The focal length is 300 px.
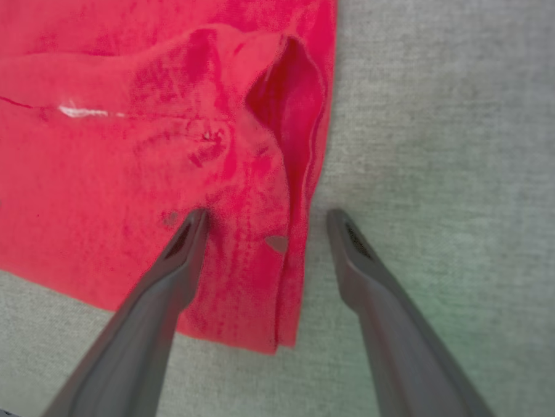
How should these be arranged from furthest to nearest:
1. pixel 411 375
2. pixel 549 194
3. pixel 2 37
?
pixel 2 37, pixel 549 194, pixel 411 375

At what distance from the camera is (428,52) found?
8.6 cm

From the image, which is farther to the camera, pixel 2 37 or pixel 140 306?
pixel 2 37

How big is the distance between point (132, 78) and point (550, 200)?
133 millimetres

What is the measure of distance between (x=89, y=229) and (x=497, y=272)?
0.467 ft

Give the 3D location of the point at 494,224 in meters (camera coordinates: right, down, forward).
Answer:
(0.063, 0.005, 0.089)

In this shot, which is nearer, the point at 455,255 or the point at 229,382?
the point at 455,255

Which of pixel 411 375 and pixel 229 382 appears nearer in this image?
pixel 411 375

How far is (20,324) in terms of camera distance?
0.14 meters

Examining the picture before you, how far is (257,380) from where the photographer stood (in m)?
0.11

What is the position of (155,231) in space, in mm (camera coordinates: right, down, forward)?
(-45, 8, 109)

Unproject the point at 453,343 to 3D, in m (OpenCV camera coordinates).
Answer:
(0.055, 0.042, 0.097)

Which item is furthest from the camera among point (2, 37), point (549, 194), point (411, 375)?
point (2, 37)

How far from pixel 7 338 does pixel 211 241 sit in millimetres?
129

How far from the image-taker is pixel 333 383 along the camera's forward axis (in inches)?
4.21

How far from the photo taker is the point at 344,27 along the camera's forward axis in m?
0.09

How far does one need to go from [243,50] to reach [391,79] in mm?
45

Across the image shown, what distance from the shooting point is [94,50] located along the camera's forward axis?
0.10 m

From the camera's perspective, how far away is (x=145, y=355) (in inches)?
2.39

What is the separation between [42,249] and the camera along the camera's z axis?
123mm

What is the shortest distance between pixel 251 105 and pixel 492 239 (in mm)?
82

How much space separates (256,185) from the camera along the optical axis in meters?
0.10

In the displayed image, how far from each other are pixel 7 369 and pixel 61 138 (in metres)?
0.13
